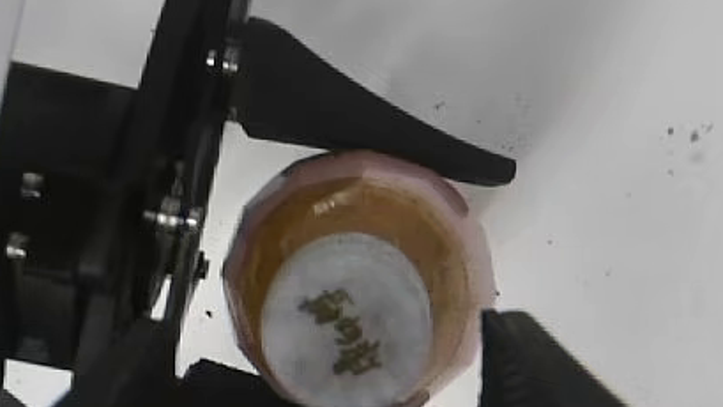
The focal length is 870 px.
Q1. How far away is the cap at (349,310) from the hand's fingertips (centimeters)?
A1. 1.9 cm

